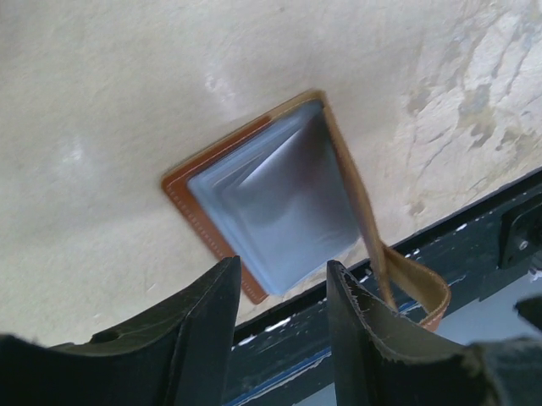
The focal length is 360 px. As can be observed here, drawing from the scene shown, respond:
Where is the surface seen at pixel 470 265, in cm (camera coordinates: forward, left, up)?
(30.3, -17.5, -5.5)

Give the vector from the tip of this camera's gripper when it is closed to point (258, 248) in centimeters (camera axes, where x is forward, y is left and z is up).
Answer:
(5.8, 1.1, 0.0)

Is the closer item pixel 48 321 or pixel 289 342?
pixel 48 321

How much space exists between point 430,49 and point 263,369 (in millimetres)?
238

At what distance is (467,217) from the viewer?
0.272m

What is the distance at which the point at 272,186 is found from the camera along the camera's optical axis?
188 mm

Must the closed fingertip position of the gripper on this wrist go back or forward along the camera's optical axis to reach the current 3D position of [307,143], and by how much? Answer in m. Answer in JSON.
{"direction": "forward", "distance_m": 0.033}

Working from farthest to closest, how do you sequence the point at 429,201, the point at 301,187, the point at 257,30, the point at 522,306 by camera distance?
1. the point at 429,201
2. the point at 301,187
3. the point at 257,30
4. the point at 522,306

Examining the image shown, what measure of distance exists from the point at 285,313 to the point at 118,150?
15.5 cm

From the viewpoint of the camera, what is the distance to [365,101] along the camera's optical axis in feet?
0.598

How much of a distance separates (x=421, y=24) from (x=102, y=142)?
0.154 m

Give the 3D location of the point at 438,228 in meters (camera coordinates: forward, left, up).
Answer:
(0.269, -0.129, -0.020)

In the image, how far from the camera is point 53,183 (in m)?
0.150

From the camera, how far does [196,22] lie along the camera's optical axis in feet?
0.449

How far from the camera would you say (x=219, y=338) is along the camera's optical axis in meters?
0.109

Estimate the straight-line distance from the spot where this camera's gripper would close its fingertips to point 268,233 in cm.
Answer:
5.6

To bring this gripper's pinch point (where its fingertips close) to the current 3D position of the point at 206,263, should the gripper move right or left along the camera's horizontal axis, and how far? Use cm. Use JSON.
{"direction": "left", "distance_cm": 4.0}

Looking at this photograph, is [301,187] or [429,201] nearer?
[301,187]

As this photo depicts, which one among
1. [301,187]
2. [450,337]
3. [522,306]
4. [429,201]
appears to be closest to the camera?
[522,306]

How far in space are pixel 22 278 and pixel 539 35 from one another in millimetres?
299

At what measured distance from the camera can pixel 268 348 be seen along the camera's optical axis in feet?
0.847

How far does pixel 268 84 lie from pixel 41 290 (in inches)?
5.48

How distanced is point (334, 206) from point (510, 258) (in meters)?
0.214

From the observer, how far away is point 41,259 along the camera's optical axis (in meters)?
0.165

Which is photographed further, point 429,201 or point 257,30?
point 429,201

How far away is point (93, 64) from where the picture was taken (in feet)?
0.437

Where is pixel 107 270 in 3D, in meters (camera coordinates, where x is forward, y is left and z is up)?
(0.181, 0.078, -0.032)
